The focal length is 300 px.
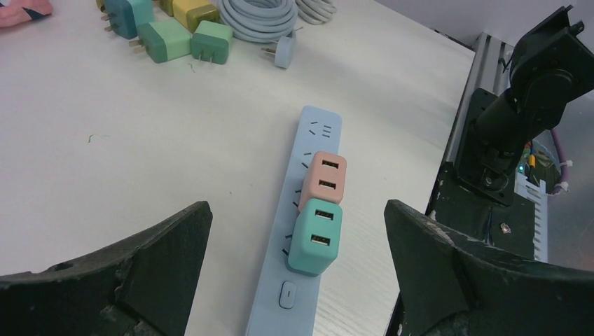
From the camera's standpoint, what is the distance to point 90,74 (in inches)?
12.33

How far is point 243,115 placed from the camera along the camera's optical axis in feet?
1.079

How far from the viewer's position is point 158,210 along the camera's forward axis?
251 mm

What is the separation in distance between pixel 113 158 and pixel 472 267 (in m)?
0.287

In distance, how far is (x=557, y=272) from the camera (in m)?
0.062

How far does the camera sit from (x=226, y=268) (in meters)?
0.238

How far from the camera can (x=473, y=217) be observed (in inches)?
12.63

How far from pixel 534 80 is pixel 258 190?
281 millimetres

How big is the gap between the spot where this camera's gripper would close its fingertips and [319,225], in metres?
0.050

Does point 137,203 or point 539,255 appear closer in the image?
point 137,203

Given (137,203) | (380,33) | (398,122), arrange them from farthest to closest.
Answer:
(380,33)
(398,122)
(137,203)

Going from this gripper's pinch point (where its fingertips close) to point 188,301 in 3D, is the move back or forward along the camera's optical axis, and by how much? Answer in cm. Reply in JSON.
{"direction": "back", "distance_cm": 3.2}

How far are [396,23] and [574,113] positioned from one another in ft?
1.062

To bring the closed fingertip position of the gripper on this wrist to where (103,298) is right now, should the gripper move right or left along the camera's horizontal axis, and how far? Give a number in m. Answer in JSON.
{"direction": "left", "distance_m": 0.043}

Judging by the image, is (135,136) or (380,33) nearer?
(135,136)

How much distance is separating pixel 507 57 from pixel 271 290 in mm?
598

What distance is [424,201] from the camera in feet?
1.051

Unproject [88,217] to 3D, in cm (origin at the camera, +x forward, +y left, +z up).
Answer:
(23.5, 16.7, -3.8)

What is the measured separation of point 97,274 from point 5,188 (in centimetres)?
24.8

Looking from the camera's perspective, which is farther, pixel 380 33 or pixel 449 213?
pixel 380 33

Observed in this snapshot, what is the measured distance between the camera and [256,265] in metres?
0.244

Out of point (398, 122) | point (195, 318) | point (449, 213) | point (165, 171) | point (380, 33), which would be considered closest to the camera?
point (195, 318)

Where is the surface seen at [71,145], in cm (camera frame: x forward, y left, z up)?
(26.5, 20.4, 2.0)

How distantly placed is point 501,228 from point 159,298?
0.339 m

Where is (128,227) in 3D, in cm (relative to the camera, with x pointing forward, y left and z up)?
(23.8, 13.7, -4.6)

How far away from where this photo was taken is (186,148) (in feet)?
0.952

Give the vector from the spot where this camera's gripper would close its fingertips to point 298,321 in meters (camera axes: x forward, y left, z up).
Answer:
(0.053, 0.000, -0.084)
